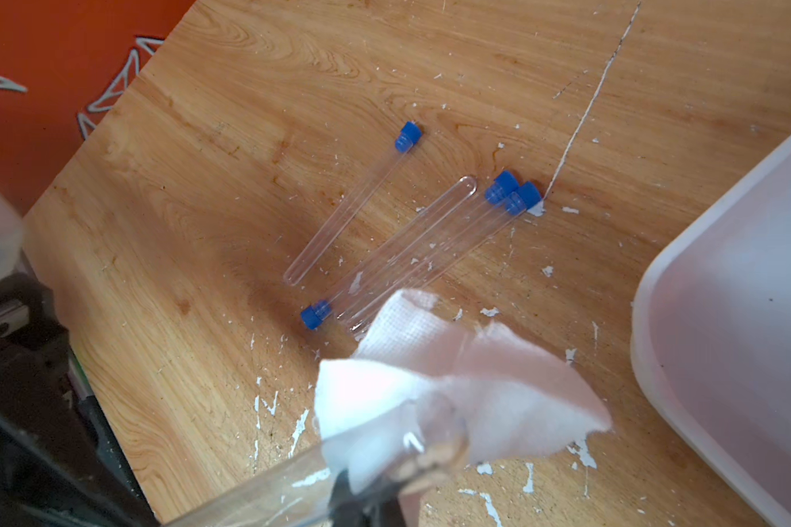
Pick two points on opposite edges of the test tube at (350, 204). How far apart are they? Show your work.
Real size ≈ 16.4 cm
Edge pixels: (285, 282), (417, 126)
Size in the image = √((417 - 285)² + (282 - 126)²) = 204 px
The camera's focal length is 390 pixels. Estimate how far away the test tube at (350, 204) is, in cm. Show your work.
Distance from the camera = focal length · real size / size in the image = 390 · 16.4 / 204 = 31.4 cm
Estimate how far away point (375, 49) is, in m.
0.38
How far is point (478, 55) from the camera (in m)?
0.33
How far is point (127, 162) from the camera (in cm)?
48.3
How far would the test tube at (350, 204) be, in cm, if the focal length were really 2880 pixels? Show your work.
Distance from the camera = focal length · real size / size in the image = 2880 · 16.4 / 204 = 231.5 cm
